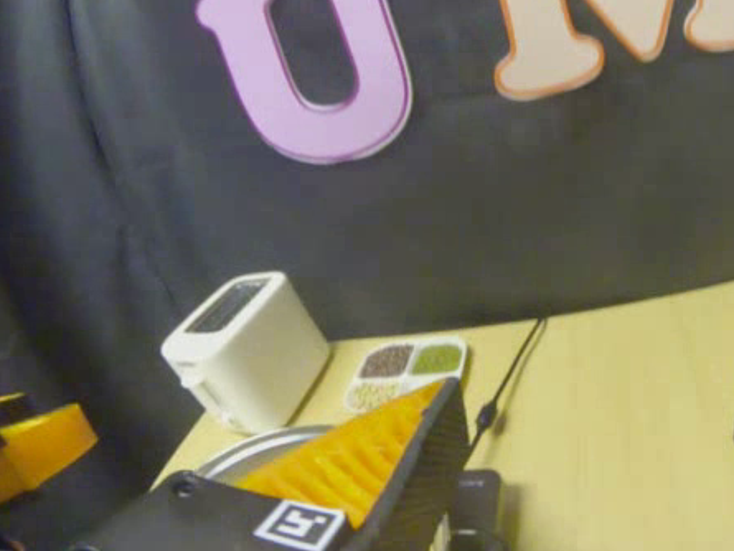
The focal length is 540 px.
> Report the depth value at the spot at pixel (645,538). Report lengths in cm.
35.7
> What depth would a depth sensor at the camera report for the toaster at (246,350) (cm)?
68.6
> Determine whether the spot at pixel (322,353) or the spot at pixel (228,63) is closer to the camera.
spot at pixel (228,63)
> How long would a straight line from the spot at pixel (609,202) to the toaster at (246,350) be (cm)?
50.8
